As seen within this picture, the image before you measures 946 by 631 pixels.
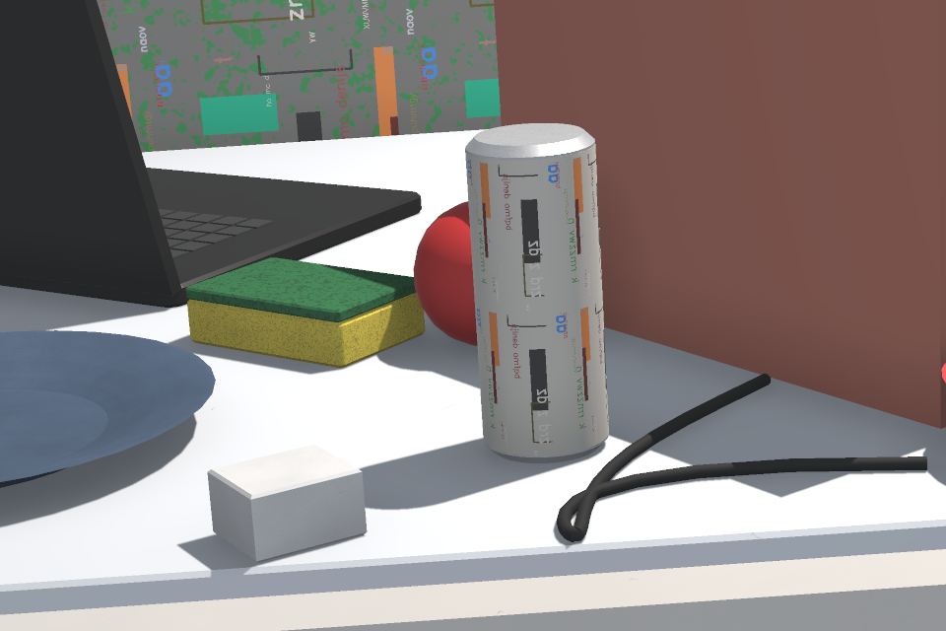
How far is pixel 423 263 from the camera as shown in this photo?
1.099 metres

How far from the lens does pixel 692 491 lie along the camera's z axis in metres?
0.910

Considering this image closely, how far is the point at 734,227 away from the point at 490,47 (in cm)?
60.9

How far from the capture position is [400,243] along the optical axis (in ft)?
4.371

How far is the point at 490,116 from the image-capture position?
5.374ft

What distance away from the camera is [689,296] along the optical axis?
108.1cm

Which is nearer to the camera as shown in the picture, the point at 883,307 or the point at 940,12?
the point at 940,12

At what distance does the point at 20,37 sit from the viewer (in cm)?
117.9

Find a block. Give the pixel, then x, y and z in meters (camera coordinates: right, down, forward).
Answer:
[287,502], at (-0.070, 0.070, 0.865)

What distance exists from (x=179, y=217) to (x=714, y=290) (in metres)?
0.423

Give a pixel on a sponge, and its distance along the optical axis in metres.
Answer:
(305, 312), 1.102 metres

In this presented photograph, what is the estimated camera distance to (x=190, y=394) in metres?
1.019

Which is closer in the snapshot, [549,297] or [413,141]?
[549,297]

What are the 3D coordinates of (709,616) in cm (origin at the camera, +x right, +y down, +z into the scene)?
(5.1, 6.6, 50.2)

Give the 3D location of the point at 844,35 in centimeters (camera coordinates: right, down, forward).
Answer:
(15.5, -11.7, 96.2)

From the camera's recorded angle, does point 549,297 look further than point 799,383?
No

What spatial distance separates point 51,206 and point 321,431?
29.5 centimetres

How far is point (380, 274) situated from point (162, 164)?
18.91 inches

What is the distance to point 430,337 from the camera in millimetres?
1141
